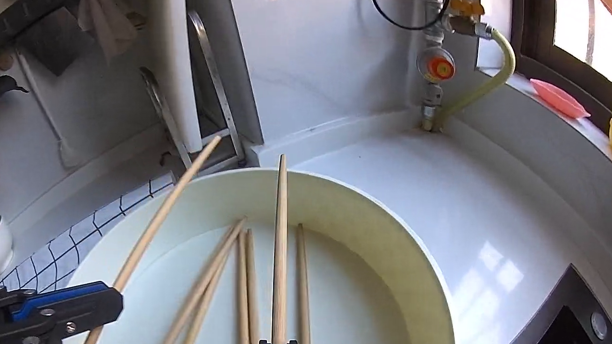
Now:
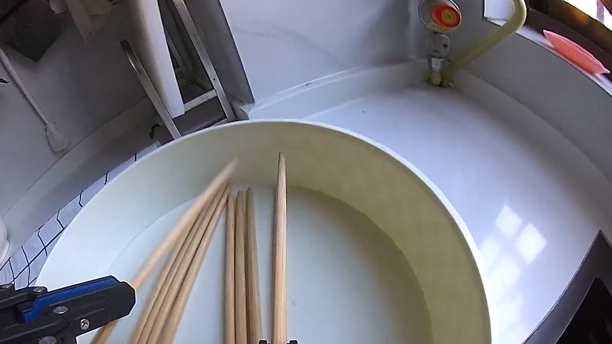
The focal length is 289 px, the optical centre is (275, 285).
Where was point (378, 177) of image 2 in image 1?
[372, 226]
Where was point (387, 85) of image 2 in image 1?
[383, 131]
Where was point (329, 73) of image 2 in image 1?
[331, 119]
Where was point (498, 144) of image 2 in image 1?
[479, 188]
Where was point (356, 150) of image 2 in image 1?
[355, 202]
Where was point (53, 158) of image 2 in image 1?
[62, 173]
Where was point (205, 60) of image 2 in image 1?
[222, 99]
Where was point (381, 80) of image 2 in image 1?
[379, 126]
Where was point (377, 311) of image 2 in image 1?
[367, 335]
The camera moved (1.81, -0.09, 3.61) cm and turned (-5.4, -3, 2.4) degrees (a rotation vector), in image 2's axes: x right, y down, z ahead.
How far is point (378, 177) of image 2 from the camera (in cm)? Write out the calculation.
Same point in image 1: (372, 226)
Lens distortion: too large to triangulate
Depth by eye ~ 15.9 cm
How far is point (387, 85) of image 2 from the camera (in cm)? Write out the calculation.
Same point in image 1: (383, 131)
Lens distortion: too large to triangulate
Depth by eye ~ 30.2 cm
